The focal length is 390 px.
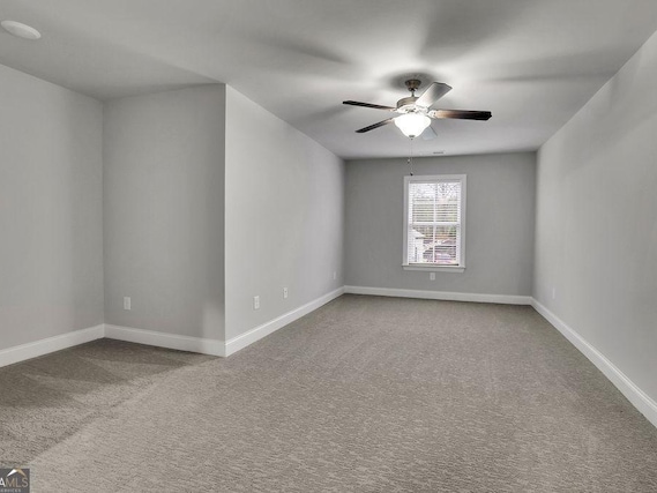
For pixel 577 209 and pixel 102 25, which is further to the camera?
pixel 577 209

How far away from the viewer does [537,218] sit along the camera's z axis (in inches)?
235

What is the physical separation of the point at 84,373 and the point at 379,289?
4.82 m

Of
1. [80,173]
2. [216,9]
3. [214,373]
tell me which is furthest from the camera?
[80,173]

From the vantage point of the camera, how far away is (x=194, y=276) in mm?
3579

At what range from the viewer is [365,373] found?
313 cm

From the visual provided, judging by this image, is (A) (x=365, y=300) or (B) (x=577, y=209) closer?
(B) (x=577, y=209)

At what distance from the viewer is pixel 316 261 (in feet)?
18.7

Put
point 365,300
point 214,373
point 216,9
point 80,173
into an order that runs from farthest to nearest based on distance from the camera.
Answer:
point 365,300 > point 80,173 > point 214,373 > point 216,9

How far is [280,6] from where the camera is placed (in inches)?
86.7

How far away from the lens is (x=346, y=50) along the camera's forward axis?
274 centimetres

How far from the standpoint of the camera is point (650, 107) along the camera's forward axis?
2.51 metres

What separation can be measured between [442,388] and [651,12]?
2613mm

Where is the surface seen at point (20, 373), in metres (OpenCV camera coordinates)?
(-2.33, 0.96, 2.95)

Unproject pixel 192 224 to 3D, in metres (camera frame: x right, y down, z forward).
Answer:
(-1.24, -0.20, 3.57)

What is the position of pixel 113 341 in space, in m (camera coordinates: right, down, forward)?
(-2.11, 0.93, 3.84)

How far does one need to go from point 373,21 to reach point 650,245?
2.21 metres

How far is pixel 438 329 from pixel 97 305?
12.1ft

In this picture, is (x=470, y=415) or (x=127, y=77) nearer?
(x=470, y=415)

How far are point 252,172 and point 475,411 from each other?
2823mm

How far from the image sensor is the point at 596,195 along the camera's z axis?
137 inches

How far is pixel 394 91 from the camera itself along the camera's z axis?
357 centimetres

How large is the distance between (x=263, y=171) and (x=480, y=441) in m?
3.10
